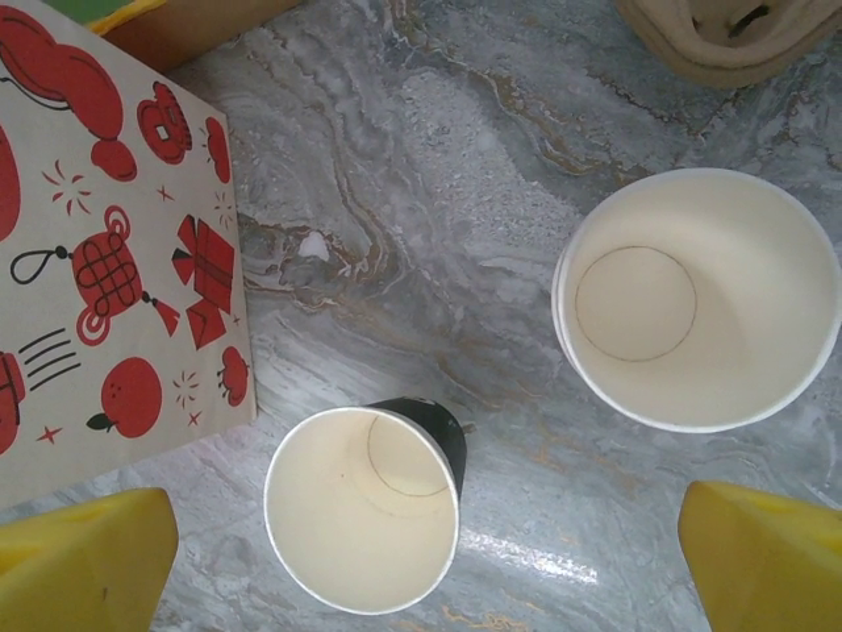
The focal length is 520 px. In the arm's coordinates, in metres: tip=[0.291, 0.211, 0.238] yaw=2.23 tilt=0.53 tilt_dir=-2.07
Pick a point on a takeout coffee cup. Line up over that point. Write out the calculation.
Takeout coffee cup: at (697, 286)
Going straight down, the gripper lands at: (512, 389)
Gap right in the picture ≈ 0.097 m
Gap up in the picture ≈ 0.055 m
Picture right, in the arm's axes = (cos(yaw), sin(yaw)) = (cos(2.23), sin(2.23)) = (-0.612, 0.790)
Picture up, in the arm's axes = (-sin(yaw), cos(yaw)) = (-0.790, -0.612)
Move = gap right · picture right + gap up · picture up = 0.097 · (-0.612, 0.790) + 0.055 · (-0.790, -0.612) = (-0.103, 0.043) m
Target = tip + move = (0.291, 0.211) + (-0.103, 0.043) = (0.188, 0.254) m
Distance to move = √((-0.103)² + 0.043²) = 0.112 m
Lined up before moving (within 0.02 m)? 0.112 ≥ 0.02, so no
